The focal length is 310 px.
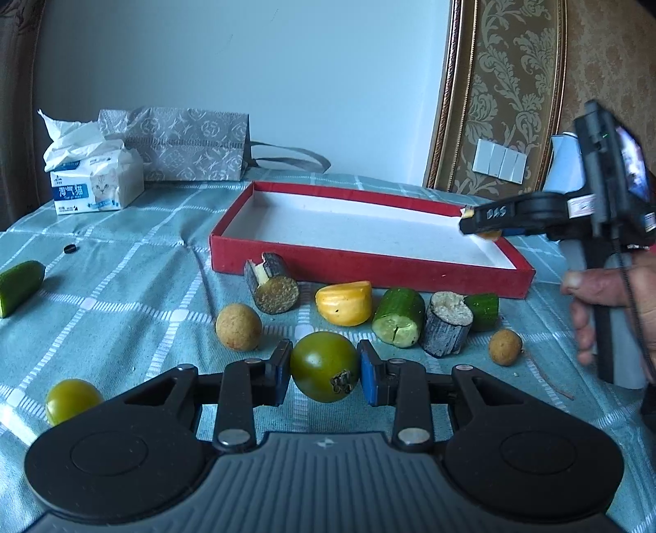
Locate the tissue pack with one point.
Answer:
(96, 184)

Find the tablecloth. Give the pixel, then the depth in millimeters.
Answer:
(123,262), 249 millimeters

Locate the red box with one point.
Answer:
[368,267]

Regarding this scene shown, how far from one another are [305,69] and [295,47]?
0.067 meters

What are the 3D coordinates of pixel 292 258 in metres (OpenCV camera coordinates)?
(-0.026, -0.011, 0.244)

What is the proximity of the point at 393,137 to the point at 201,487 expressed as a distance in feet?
2.725

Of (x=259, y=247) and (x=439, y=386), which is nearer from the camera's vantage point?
(x=439, y=386)

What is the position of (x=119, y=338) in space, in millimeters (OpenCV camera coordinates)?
(-139, 44, 171)

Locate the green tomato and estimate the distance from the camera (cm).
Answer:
(323, 365), 12.3 cm

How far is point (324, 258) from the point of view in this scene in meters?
0.244

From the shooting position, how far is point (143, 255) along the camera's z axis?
10.35 inches

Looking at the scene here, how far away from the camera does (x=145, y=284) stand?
22.5 centimetres

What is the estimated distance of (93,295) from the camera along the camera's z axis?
0.203 m

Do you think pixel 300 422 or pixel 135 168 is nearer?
pixel 300 422

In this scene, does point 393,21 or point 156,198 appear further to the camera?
point 393,21

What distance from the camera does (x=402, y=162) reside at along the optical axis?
778mm

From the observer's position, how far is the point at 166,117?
418 mm

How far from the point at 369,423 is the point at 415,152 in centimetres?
75.5

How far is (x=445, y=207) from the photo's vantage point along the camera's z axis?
16.60 inches

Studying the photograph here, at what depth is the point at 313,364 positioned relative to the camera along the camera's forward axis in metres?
0.124

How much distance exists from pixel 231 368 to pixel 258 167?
0.580 meters
